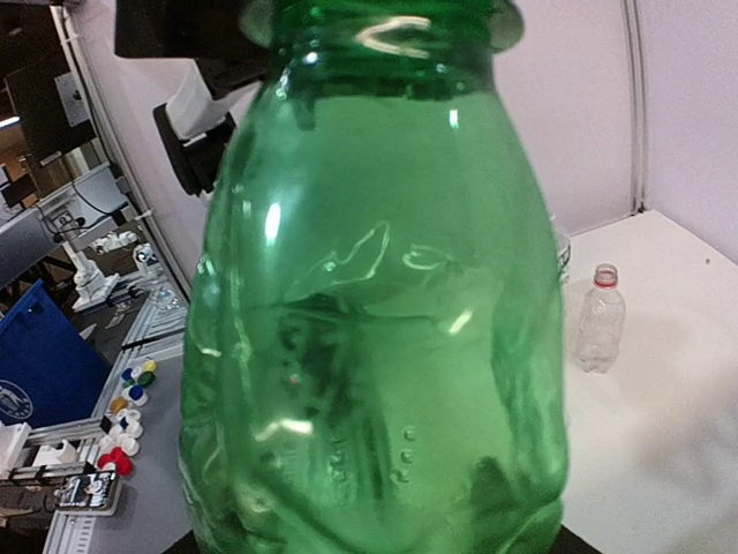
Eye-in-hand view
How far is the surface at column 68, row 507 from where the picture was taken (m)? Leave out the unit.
0.436

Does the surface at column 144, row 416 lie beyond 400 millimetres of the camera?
Yep

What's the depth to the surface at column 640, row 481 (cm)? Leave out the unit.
32.2

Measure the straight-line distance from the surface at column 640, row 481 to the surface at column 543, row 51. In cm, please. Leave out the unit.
70.3

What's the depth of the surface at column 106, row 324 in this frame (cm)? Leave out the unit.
110.4

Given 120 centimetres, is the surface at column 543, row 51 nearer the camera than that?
Yep

